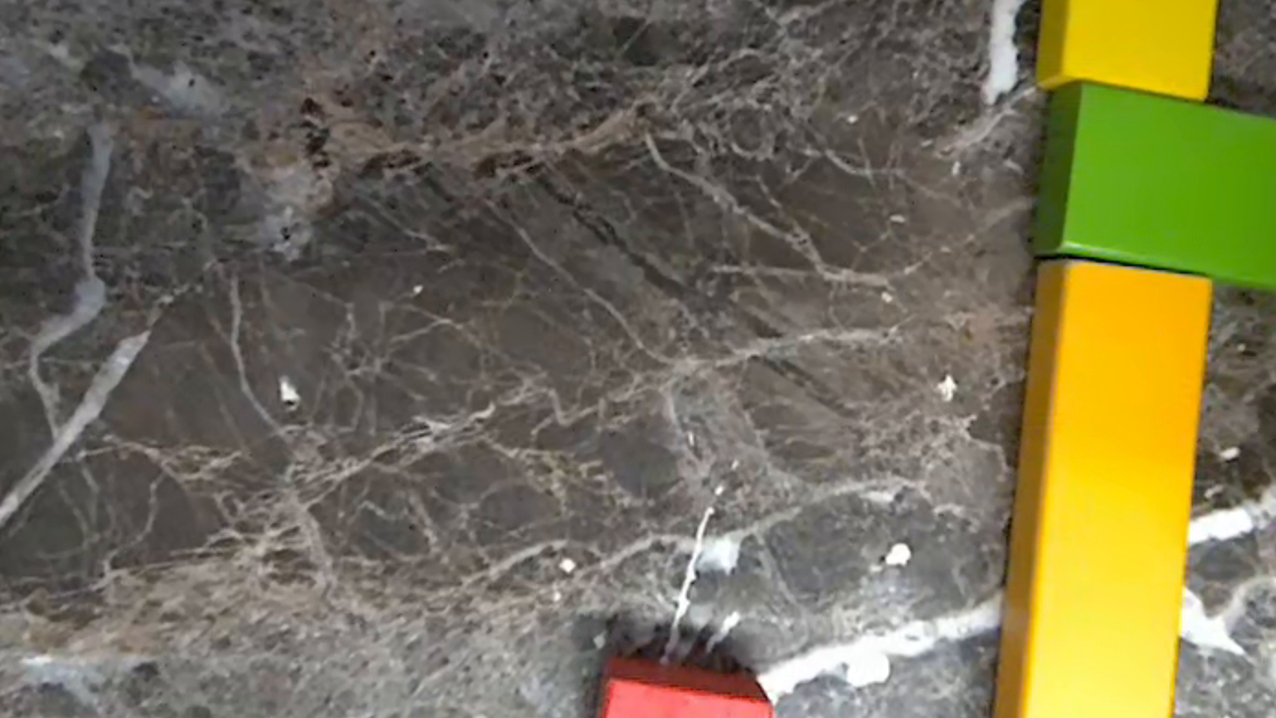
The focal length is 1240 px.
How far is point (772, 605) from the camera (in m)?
0.23
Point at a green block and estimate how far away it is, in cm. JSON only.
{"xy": [1174, 182], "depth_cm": 22.9}
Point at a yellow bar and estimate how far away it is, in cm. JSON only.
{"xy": [1113, 404], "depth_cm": 22.8}
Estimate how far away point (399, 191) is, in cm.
22.2
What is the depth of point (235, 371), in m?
0.22
